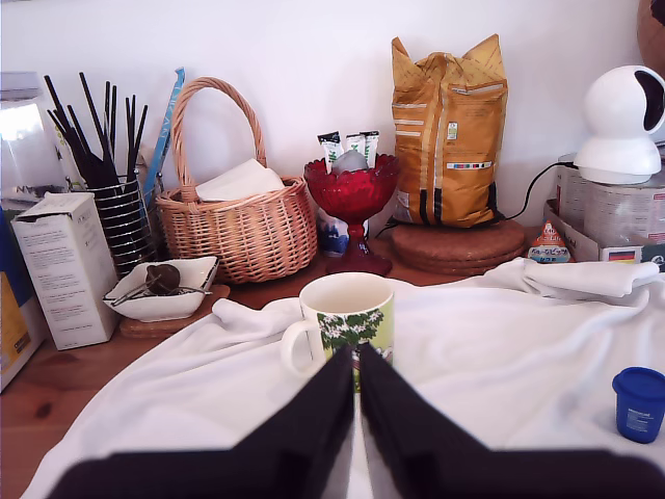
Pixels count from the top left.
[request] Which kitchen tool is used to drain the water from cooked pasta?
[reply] A colander
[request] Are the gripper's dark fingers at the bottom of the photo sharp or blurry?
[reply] Blurry
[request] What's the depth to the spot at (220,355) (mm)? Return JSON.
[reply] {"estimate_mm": 458}
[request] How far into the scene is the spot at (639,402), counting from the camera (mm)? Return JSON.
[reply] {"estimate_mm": 322}
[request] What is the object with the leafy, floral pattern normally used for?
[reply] It is a mug, normally used for drinking hot drinks such as coffee or tea.
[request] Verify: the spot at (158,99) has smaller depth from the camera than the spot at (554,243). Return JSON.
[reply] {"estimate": false}
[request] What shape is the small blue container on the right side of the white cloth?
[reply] It is roughly cylindrical, with a round lid.
